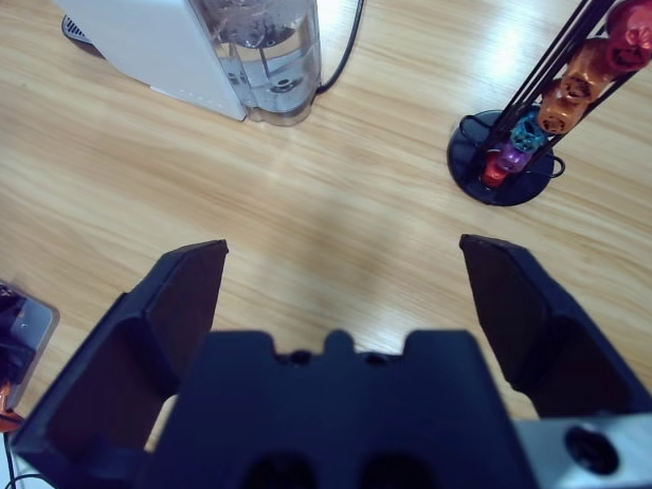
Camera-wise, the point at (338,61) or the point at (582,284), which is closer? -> point at (582,284)
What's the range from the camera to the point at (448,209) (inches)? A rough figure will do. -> 13
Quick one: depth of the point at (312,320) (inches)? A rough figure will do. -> 12
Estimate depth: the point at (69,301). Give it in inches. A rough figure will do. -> 13
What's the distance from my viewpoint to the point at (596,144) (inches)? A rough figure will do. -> 13
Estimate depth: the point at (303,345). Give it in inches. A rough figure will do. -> 12
